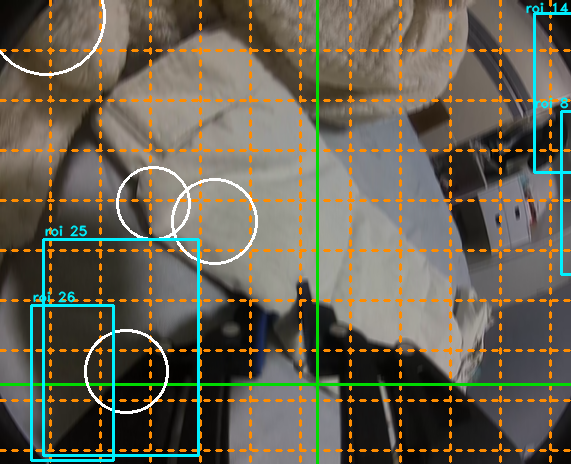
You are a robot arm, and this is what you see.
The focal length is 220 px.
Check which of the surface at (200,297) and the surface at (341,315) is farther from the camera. the surface at (341,315)
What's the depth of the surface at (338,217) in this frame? 17.2 cm
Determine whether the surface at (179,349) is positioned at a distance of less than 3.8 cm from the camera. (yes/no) no
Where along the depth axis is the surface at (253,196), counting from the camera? 12.3 cm
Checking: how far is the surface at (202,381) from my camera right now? 5.1 cm
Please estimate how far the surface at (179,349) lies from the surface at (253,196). 8.8 cm
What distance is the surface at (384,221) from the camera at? 21.6 cm
